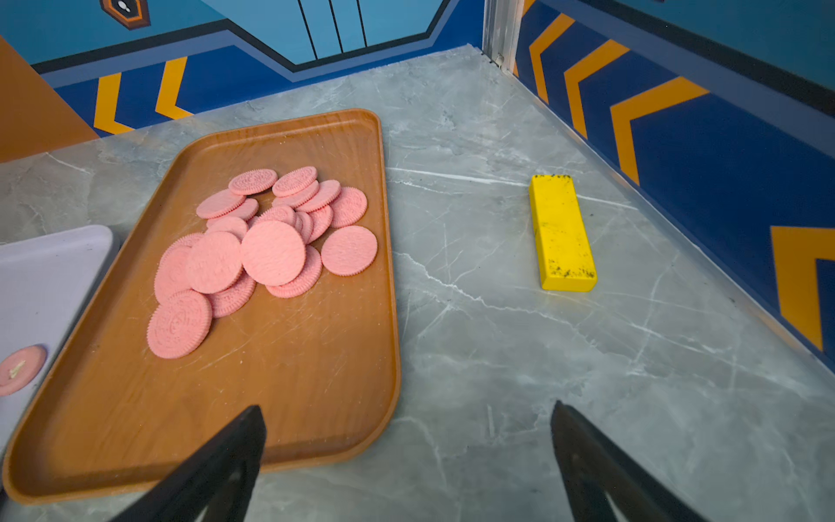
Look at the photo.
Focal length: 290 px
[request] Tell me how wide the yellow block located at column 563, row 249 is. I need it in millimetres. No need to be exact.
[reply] 36 millimetres
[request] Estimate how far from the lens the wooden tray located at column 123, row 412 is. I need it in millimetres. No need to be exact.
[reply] 178 millimetres
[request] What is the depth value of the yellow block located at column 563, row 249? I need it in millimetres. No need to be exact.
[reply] 195 millimetres
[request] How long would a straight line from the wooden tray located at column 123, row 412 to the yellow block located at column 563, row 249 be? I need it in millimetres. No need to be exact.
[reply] 293 millimetres
